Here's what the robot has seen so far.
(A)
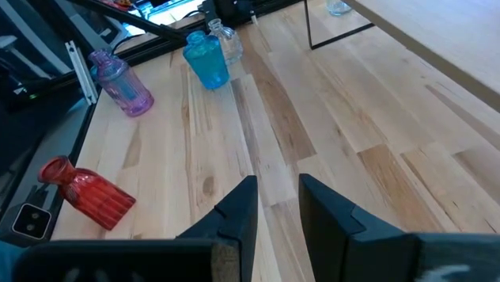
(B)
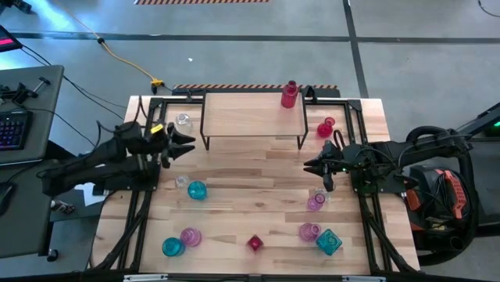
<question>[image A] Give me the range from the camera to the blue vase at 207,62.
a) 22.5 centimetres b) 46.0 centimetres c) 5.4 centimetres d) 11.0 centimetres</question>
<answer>b)</answer>
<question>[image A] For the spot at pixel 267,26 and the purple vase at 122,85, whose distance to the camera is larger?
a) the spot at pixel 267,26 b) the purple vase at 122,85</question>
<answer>a)</answer>
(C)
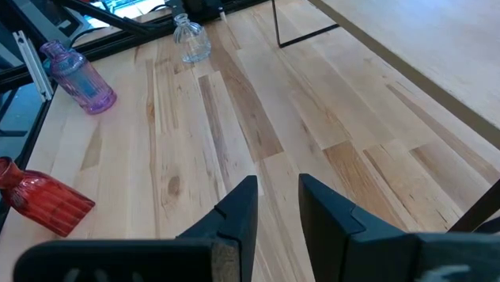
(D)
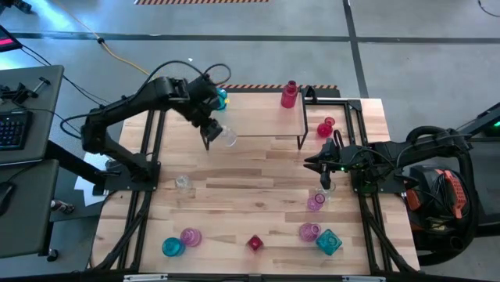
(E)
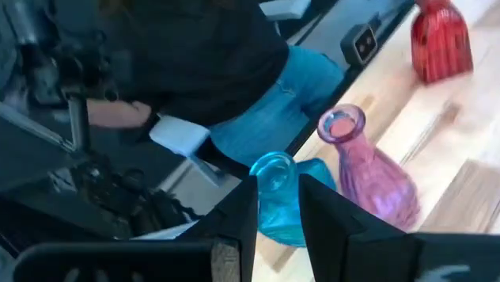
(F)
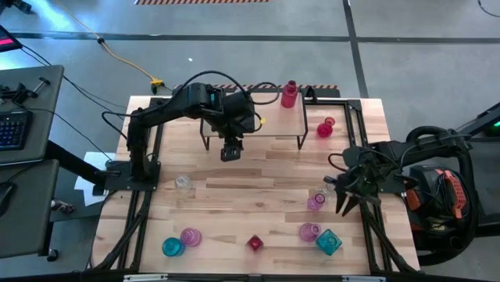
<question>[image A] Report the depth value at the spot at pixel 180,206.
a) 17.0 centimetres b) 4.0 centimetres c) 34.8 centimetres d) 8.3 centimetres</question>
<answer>c)</answer>
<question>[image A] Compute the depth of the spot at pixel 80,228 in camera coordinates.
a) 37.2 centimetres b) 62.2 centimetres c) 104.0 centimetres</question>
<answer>a)</answer>
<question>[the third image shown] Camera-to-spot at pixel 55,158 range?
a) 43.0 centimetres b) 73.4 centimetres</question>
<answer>a)</answer>
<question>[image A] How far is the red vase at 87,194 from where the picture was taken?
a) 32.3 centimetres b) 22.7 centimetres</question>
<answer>a)</answer>
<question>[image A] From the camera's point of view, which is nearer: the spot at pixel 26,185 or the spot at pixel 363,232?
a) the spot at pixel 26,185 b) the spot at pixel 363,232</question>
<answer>b)</answer>
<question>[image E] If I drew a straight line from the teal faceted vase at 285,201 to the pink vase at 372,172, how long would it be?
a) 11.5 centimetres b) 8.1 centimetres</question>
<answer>b)</answer>
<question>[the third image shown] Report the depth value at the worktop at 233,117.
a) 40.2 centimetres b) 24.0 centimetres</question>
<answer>a)</answer>
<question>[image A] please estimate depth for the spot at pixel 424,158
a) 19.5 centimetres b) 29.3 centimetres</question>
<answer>b)</answer>
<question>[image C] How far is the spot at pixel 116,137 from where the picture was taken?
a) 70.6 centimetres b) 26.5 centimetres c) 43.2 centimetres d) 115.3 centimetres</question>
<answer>c)</answer>
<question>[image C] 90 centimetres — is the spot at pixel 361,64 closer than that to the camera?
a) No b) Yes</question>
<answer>b)</answer>
